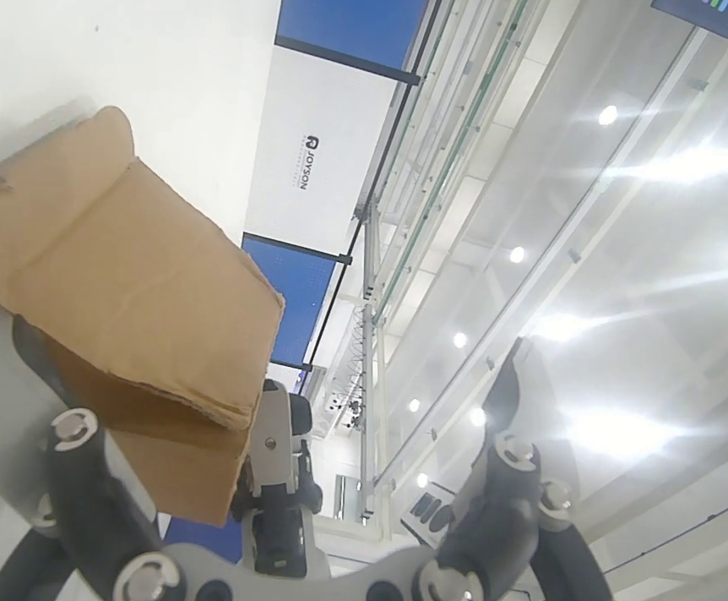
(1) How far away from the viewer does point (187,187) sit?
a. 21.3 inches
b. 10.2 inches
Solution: b.
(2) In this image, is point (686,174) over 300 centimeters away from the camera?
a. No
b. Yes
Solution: b.
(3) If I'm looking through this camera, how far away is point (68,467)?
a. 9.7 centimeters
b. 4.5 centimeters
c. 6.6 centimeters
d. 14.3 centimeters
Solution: c.
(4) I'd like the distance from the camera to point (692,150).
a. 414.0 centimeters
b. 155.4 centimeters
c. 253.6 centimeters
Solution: a.
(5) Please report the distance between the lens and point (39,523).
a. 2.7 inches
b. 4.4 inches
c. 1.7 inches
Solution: a.
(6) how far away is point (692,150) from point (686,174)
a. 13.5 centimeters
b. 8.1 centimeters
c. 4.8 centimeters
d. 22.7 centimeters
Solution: d.
